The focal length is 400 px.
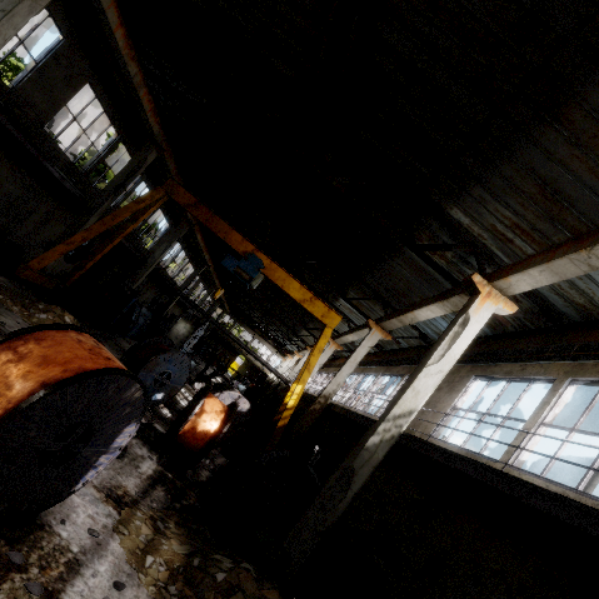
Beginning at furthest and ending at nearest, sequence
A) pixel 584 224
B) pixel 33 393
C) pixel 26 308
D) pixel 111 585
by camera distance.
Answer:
pixel 26 308 → pixel 584 224 → pixel 111 585 → pixel 33 393

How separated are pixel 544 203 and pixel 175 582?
9795 millimetres

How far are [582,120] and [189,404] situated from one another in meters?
10.2

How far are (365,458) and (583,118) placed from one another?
7.17 metres

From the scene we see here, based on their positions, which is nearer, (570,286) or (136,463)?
(136,463)

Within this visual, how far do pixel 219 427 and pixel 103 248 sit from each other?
37.1 feet

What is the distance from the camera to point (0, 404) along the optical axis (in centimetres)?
334

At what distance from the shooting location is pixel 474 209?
10.5 m

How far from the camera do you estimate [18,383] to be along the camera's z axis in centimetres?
348

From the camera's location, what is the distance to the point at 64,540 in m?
4.38

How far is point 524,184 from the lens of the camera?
894 cm

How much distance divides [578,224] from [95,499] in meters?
10.4

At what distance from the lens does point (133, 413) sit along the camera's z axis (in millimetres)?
4784

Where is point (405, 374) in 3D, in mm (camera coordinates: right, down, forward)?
(5090, 3727, 19517)

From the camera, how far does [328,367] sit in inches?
1589

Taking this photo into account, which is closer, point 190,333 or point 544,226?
point 544,226

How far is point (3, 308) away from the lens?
34.0 feet

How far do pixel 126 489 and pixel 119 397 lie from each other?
3221 mm

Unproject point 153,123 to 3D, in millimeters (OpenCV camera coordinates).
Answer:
(-5780, -6807, 15966)

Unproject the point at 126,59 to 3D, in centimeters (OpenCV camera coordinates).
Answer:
(-540, -736, 1278)

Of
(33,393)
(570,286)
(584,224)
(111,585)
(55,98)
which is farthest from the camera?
(55,98)

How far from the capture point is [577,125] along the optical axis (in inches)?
288

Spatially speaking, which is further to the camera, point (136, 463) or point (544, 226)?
point (544, 226)
